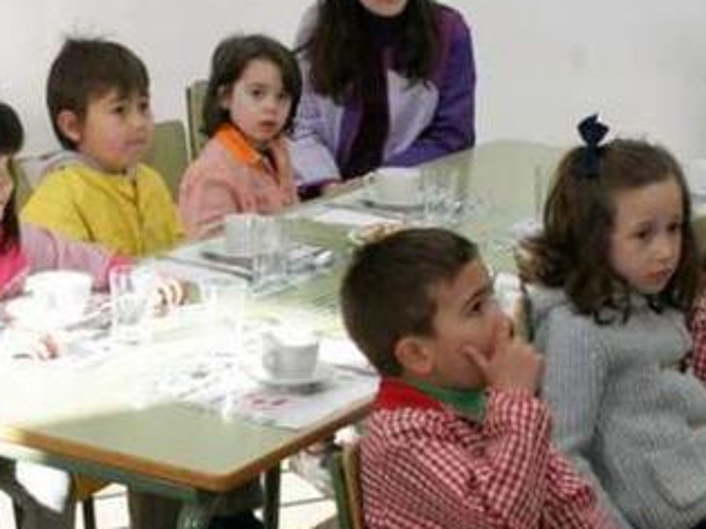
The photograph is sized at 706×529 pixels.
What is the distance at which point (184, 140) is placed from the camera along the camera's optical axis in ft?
13.4

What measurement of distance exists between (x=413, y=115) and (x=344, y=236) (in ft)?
2.98

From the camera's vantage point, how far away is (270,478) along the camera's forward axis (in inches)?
132

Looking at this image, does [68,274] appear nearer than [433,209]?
Yes

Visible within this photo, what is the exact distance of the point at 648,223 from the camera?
2.50 metres

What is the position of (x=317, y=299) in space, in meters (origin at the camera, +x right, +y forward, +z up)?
(-0.06, 2.93, -0.06)

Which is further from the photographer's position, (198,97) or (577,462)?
(198,97)

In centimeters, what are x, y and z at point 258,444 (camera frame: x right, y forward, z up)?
(-11, 220, -22)

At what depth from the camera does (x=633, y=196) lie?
2.48 metres

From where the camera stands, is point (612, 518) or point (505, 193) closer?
point (612, 518)

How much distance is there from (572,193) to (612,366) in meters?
0.24

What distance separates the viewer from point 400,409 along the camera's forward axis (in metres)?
2.10

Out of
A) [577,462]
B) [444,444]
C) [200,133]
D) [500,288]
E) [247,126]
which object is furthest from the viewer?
[200,133]

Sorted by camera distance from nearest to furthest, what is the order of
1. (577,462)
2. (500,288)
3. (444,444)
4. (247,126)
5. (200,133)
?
(444,444), (577,462), (500,288), (247,126), (200,133)

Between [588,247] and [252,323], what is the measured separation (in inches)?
21.5

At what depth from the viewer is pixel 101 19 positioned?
18.8 feet

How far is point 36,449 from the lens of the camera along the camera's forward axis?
222 centimetres

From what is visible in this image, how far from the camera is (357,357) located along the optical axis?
256 centimetres

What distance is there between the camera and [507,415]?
2.05 metres

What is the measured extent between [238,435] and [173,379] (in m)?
0.23

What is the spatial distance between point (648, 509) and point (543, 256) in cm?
38

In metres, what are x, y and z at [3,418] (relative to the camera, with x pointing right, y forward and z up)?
(-0.44, 2.25, -0.19)

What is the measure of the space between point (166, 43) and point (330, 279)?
272cm
